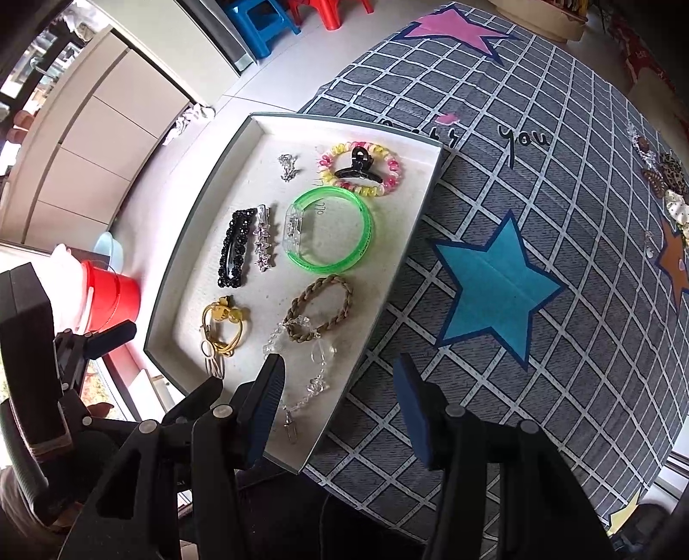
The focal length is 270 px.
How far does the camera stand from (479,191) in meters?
0.201

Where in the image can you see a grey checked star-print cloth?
(560, 172)

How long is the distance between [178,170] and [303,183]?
126.0 centimetres

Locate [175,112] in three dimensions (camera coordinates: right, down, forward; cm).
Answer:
(-93.2, -104.3, 103.3)

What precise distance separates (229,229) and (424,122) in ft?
0.751

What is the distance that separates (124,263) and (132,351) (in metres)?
0.488

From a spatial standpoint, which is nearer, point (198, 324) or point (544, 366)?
point (544, 366)

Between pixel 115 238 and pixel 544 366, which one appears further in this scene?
pixel 115 238

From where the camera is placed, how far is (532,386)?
0.172m

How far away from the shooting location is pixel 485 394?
0.184 meters

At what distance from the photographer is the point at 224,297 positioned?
0.785ft

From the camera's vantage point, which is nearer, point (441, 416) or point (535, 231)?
point (441, 416)

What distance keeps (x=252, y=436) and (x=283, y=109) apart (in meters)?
1.261

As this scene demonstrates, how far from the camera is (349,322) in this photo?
8.36 inches

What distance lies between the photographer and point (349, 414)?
0.209 m

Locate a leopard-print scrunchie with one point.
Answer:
[672,172]

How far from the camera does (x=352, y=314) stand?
0.212 m

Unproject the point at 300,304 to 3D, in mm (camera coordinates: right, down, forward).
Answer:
(-31, 9, 222)

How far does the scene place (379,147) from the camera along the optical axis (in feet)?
0.718
